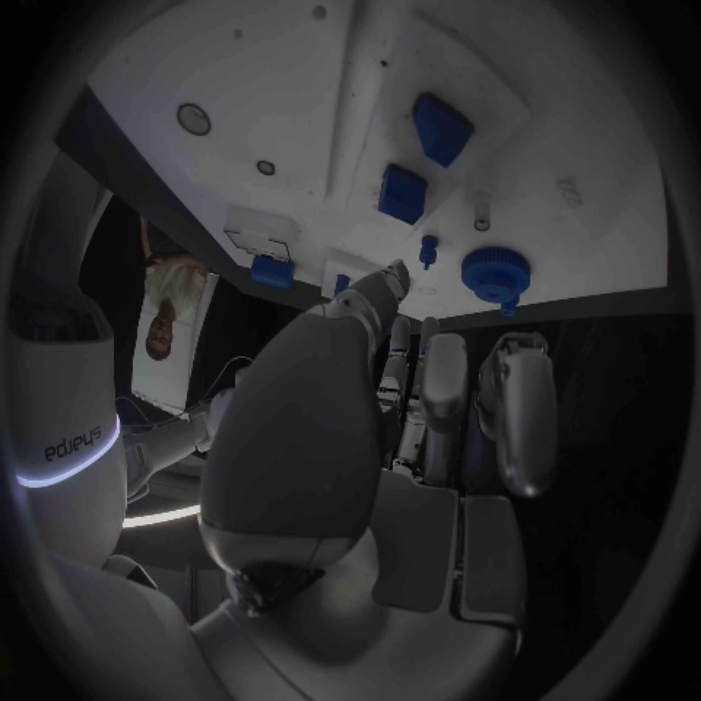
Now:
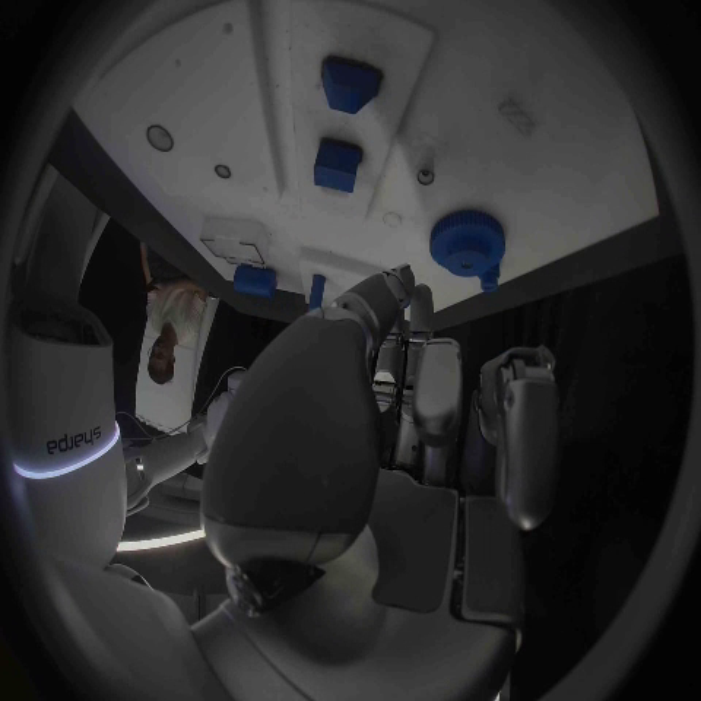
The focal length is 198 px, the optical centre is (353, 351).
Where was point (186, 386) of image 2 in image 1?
[183, 363]
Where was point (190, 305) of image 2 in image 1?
[190, 281]
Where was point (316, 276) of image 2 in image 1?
[340, 276]
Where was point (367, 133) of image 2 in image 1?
[438, 172]
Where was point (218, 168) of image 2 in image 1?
[261, 164]
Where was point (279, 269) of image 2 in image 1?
[301, 263]
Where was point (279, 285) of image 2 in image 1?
[296, 276]
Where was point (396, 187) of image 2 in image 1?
[444, 217]
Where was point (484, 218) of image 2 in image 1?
[515, 258]
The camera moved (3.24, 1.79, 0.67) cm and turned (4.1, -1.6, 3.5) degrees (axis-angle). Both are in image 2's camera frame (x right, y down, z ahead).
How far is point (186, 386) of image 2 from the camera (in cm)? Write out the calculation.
Match in image 1: (183, 363)
Lens distortion: too large to triangulate
Depth by eye ≈ 117.4 cm
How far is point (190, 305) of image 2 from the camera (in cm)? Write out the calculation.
Match in image 1: (190, 281)
Lens distortion: too large to triangulate
Depth by eye ≈ 100.3 cm
